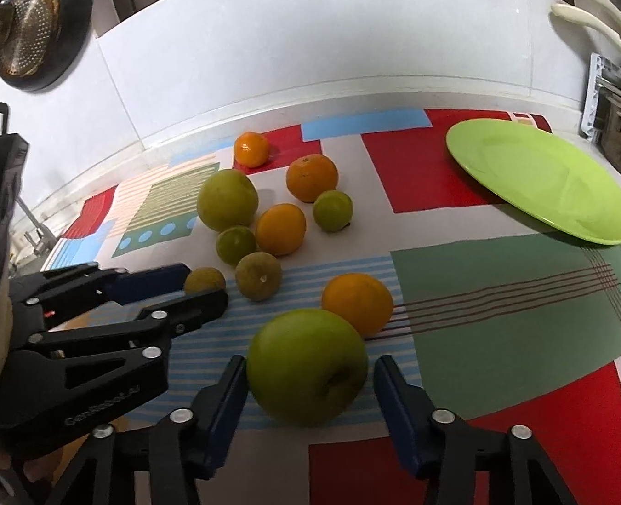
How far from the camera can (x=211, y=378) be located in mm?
138

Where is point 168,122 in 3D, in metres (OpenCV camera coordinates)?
(-0.196, -0.188, 0.333)

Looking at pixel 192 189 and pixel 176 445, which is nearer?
pixel 176 445

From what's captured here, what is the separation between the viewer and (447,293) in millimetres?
148

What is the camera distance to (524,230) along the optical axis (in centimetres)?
16.8

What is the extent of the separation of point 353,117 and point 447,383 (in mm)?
313

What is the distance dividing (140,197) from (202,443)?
35.3cm

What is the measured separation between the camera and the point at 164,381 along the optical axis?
87mm

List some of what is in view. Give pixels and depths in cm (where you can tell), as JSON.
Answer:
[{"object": "faucet", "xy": [42, 236]}, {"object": "big green fruit", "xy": [308, 364], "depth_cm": 9.2}, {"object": "hanging colander", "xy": [27, 37]}, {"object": "orange", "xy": [357, 302], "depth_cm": 12.6}]

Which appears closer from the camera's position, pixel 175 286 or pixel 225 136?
pixel 175 286

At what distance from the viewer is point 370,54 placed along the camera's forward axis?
0.931ft

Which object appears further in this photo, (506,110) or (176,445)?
(506,110)

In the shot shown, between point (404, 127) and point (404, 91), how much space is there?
0.06 m

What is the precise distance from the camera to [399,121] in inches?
12.08

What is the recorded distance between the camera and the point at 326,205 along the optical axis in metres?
0.19

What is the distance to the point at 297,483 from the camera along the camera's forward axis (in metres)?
0.09

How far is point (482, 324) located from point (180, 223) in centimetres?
26.1

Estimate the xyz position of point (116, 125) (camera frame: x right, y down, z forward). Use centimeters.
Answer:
(-28.3, -19.8, 31.9)
